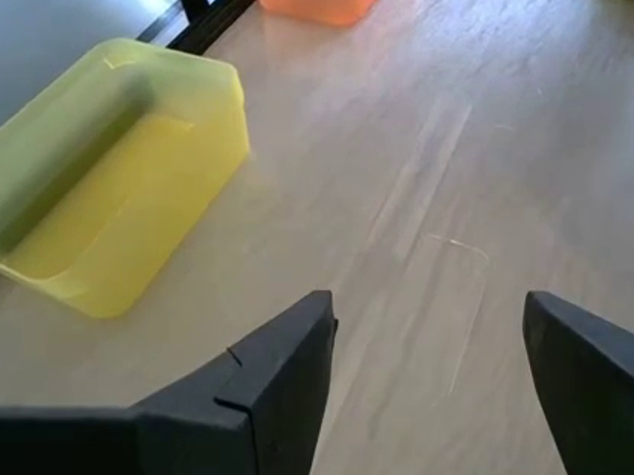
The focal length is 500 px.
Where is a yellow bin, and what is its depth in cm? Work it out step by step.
Position in the image: (69, 203)
Opposite edges: (7, 273), (177, 52)
Apparent size = √((177 − 7)² + (273 − 52)²) = 279 px
Physical size ≈ 19.1 cm
Depth = focal length × physical size / apparent size = 500 × 19.1 / 279 = 34.2 cm
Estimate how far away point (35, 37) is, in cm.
204.9
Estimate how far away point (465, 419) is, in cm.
26.0
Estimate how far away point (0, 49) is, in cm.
201.6
